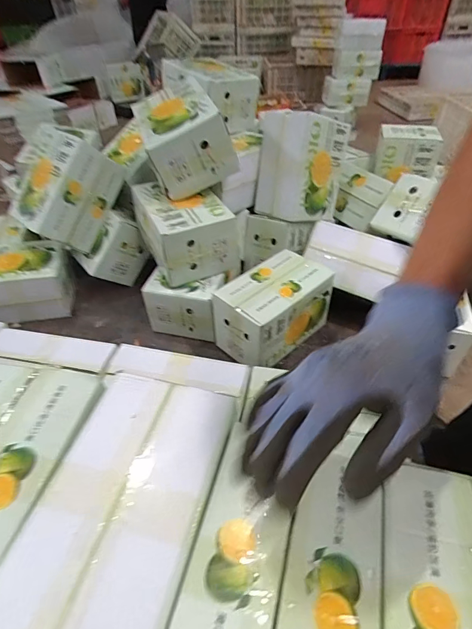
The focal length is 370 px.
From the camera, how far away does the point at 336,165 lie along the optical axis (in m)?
1.03

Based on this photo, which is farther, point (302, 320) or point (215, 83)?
point (215, 83)

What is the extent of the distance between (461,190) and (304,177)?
0.71m

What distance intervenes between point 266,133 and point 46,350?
0.83m

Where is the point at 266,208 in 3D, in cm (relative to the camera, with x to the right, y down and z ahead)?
(8.9, -31.1, 107.4)

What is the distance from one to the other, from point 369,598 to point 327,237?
82.3 centimetres

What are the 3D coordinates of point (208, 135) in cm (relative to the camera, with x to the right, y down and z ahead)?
(-6.1, -39.9, 81.6)

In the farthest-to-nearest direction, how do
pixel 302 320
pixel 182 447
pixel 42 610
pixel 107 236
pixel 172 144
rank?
1. pixel 107 236
2. pixel 302 320
3. pixel 172 144
4. pixel 182 447
5. pixel 42 610

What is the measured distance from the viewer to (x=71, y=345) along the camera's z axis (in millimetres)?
728

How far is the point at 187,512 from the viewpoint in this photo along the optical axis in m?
0.33

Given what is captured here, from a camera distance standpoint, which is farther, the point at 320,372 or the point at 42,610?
the point at 42,610

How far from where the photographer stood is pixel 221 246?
2.944 feet

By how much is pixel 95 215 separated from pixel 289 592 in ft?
3.26

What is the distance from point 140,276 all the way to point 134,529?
944mm

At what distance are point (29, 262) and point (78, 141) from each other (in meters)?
0.35

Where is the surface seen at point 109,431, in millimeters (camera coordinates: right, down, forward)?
(-135, 125, 390)

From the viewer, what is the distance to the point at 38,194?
3.190 ft

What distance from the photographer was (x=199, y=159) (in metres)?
0.85

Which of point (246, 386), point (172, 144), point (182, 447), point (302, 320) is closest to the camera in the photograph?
point (182, 447)

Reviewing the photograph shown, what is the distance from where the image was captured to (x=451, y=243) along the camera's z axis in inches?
10.84

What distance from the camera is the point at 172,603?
0.944ft

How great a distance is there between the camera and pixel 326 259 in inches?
36.89

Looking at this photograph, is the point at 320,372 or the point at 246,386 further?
the point at 246,386
